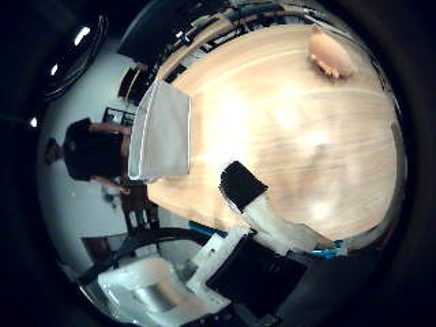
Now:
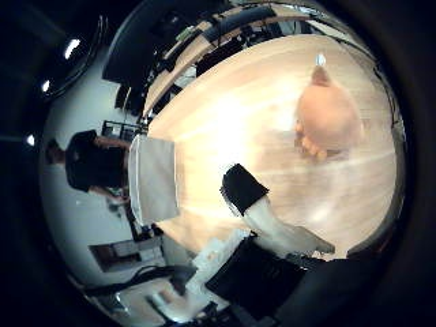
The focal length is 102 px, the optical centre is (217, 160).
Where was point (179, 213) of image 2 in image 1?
[188, 171]
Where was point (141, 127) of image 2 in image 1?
hidden
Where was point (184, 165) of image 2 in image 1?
[202, 111]
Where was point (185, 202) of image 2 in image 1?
[199, 152]
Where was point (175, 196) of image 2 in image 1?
[186, 147]
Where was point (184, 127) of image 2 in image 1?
[203, 81]
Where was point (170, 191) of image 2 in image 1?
[182, 140]
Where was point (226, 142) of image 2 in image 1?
[253, 78]
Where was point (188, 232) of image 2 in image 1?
[200, 193]
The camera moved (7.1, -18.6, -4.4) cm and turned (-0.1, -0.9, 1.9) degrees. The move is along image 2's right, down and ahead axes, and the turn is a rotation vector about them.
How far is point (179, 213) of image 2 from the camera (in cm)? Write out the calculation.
Match in image 1: (188, 171)
Lens distortion: too large to triangulate
Depth ≈ 38.9 cm
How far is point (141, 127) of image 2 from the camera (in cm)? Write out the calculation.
Match in image 1: hidden, so can't triangulate
Depth ≈ 208.9 cm
